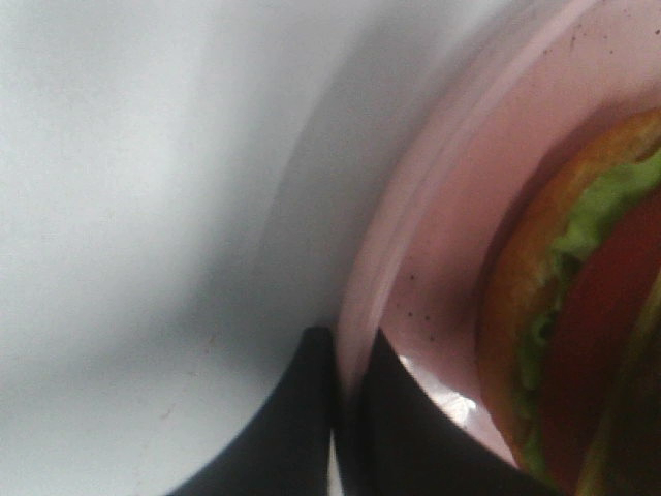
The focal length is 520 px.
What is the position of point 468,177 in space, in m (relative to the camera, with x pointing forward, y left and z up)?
(0.117, -0.031, 0.012)

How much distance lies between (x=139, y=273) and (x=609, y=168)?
102mm

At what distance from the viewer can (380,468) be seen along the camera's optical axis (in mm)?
69

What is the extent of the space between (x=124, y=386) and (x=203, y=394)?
0.055 feet

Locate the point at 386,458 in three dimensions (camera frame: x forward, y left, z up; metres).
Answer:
(0.069, -0.007, -0.030)

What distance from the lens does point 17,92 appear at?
0.09m

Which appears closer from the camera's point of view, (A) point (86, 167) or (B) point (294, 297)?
(A) point (86, 167)

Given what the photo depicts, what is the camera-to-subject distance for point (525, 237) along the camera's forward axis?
0.12 meters

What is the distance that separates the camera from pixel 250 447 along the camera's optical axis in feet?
0.23

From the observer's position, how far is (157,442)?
0.382 ft

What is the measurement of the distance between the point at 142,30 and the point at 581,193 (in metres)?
0.10

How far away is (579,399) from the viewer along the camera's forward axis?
10.4 centimetres

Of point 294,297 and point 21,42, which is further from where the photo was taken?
point 294,297

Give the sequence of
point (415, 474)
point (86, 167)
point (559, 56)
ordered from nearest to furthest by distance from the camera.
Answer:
point (415, 474) < point (86, 167) < point (559, 56)

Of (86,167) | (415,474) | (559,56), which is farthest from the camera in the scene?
(559,56)

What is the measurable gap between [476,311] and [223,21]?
0.09 metres

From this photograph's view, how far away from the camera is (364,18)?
9.9 cm

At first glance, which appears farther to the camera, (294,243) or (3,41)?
(294,243)

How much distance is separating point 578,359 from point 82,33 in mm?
109

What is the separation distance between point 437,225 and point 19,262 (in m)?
0.09

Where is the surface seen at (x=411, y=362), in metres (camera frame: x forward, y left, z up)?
(0.127, -0.020, -0.032)

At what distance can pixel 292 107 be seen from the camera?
0.329 feet

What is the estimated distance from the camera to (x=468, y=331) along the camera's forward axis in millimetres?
130
